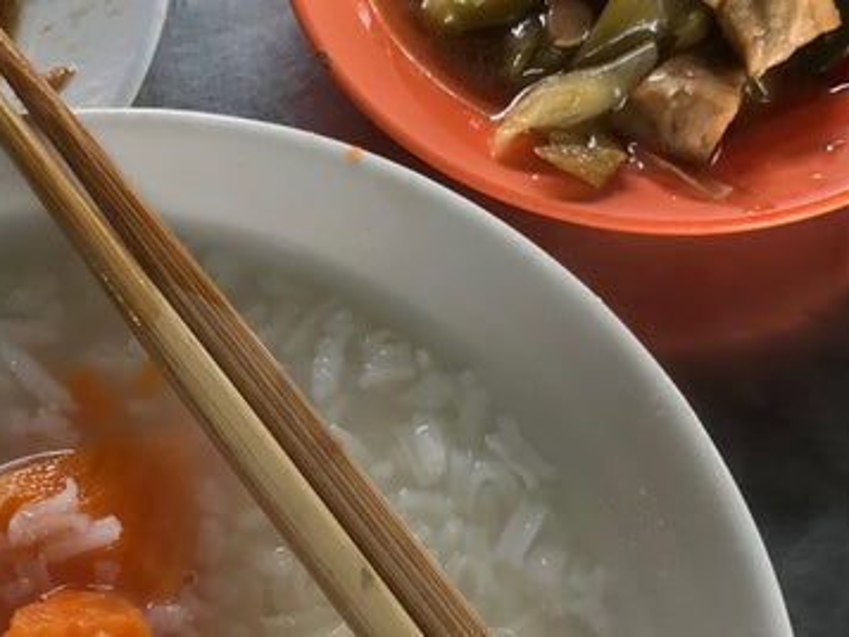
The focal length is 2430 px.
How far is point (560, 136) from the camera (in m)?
0.415
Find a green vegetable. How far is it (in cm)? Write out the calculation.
Location: (574, 96)
Opposite edges: (491, 139), (657, 58)
Size in pixels = sqrt((657 - 491)^2 + (139 - 58)^2) = 185 px
True size: about 3.2 cm
Distance from the camera = focal length * true size / size in pixels = 2430 * 3.2 / 185 = 42.0 cm
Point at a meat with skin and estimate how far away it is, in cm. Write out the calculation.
Location: (683, 108)
Opposite edges: (621, 127), (743, 86)
Size in pixels = sqrt((743 - 621)^2 + (127 - 86)^2) = 129 px
True size: about 2.2 cm
Distance from the camera = focal length * true size / size in pixels = 2430 * 2.2 / 129 = 41.4 cm
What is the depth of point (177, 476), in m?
0.352
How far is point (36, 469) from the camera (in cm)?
35.1
